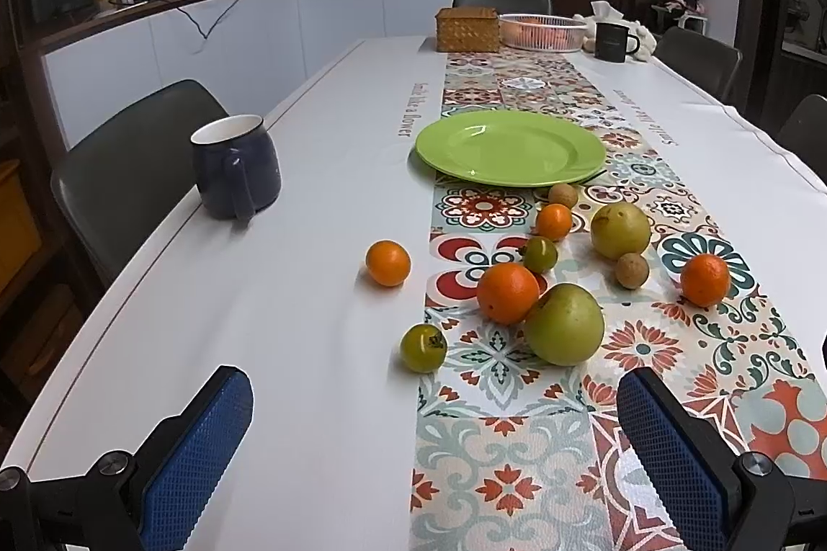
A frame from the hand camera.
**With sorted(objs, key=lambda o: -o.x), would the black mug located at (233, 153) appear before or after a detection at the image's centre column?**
after

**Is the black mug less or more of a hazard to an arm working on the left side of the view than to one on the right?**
more

